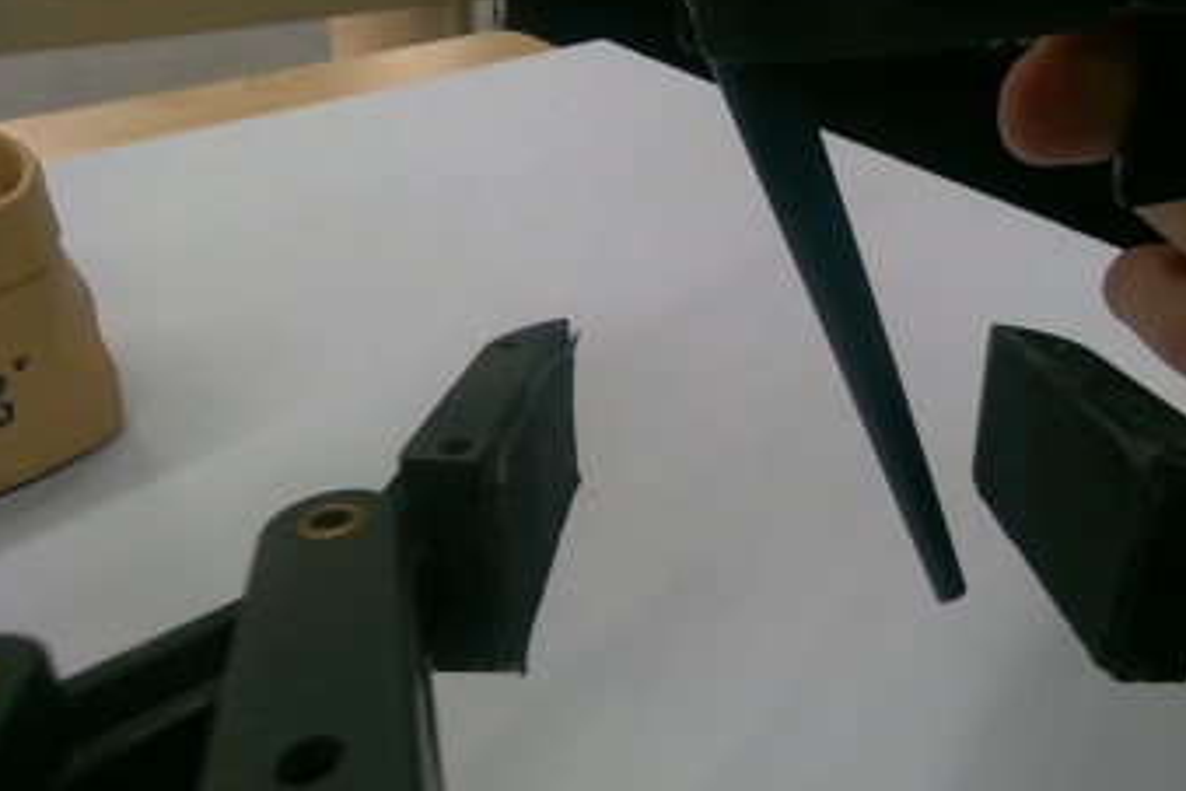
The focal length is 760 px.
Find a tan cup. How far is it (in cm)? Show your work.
Position in the image: (40, 383)
Opposite edges: (41, 169), (41, 474)
Span in pixels = 474 - 169 = 305 px
Real span ~ 8.0 cm
Distance = focal length * real span / span in pixels = 760 * 8.0 / 305 = 19.9 cm
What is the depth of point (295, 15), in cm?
150.8
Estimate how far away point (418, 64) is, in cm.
52.1
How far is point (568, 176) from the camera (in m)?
0.39
